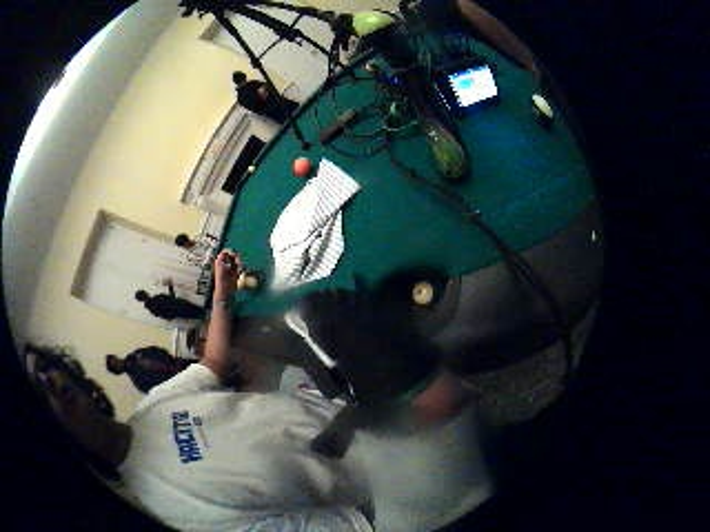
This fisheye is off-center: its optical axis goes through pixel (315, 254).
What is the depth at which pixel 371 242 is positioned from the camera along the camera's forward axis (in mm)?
292

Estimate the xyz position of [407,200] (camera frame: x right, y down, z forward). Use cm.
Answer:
(15.6, -9.2, 26.3)

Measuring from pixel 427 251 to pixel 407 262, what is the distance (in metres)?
0.033

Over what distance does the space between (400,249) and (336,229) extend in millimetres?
144

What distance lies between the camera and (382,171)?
1.048 feet

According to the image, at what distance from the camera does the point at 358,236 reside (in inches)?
12.49

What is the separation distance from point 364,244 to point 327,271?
9.1 centimetres

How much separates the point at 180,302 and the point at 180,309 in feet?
0.362

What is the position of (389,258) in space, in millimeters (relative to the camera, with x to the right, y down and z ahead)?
(117, 6, 258)

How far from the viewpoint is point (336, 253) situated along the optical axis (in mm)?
336

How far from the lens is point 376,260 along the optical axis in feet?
0.900

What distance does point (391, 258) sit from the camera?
25.5cm

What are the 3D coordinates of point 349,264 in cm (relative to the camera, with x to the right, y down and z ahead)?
(6.3, 1.9, 31.1)

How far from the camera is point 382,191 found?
0.306 metres

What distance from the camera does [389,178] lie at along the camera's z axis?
0.303 meters

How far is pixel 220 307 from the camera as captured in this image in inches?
19.20
